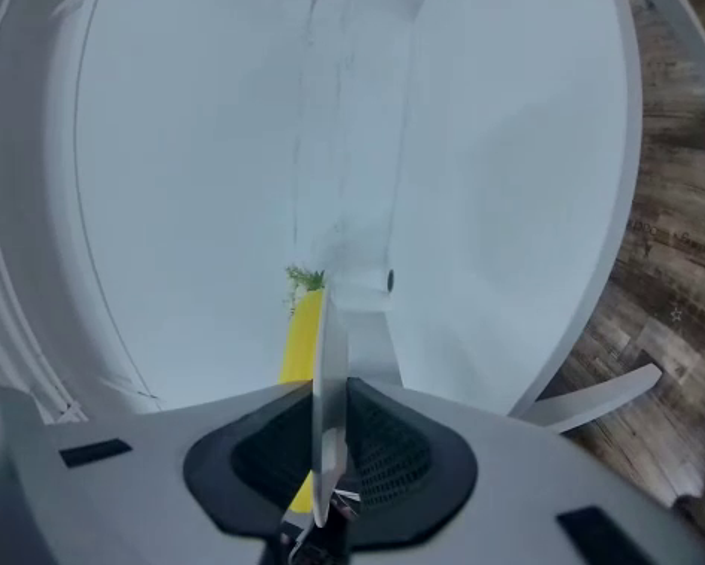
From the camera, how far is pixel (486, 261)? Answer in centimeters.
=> ~23.6 cm
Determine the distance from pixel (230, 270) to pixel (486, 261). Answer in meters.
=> ~0.827 m
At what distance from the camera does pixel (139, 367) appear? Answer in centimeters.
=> ~110.8 cm
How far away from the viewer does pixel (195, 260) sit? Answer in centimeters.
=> ~76.5 cm
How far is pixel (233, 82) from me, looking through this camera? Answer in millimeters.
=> ~491 mm
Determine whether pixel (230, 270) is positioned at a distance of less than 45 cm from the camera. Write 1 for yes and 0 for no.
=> 0
